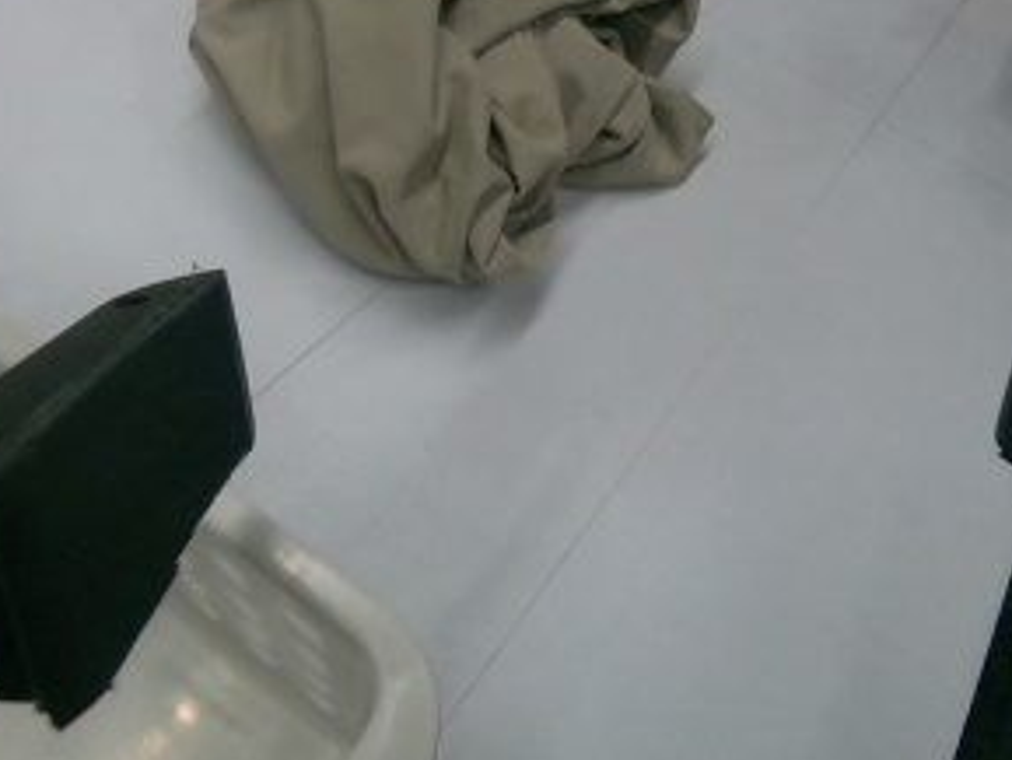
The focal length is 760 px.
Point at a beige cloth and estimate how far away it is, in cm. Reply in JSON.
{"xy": [432, 75], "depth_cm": 20.7}
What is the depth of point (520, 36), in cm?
23.4
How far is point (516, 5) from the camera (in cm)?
23.3
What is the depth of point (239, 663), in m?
0.168
